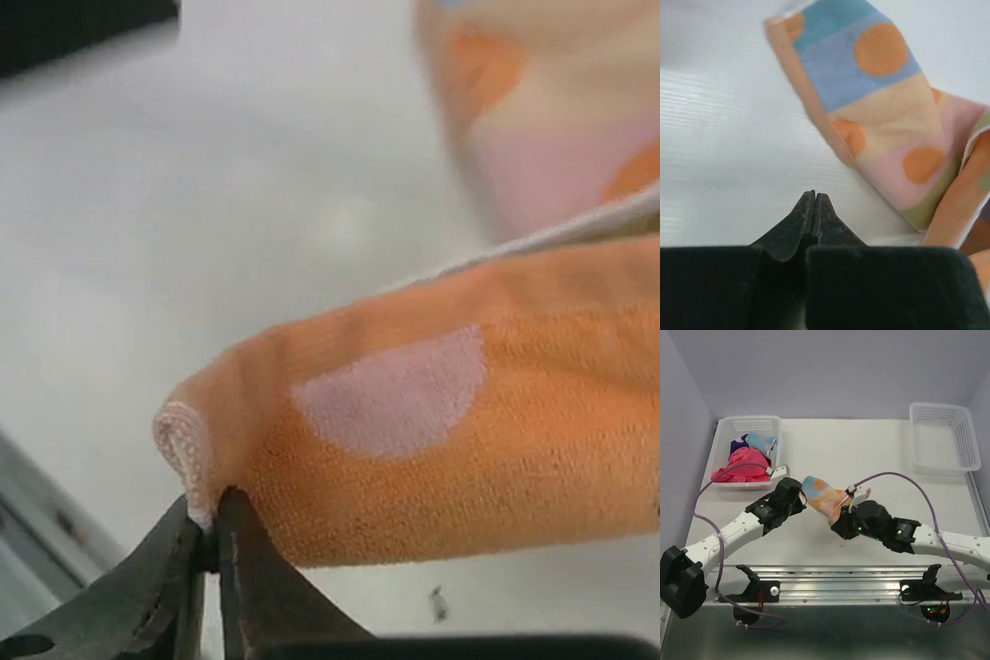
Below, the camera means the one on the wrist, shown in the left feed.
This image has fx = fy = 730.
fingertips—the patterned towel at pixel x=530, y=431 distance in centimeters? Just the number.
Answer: 7.4
